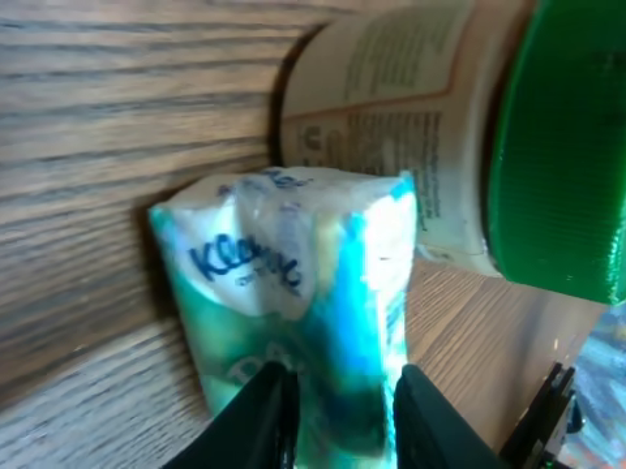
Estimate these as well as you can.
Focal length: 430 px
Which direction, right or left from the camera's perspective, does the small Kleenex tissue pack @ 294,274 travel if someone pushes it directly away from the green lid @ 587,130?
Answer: left
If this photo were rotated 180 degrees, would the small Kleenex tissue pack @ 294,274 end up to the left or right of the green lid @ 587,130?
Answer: right
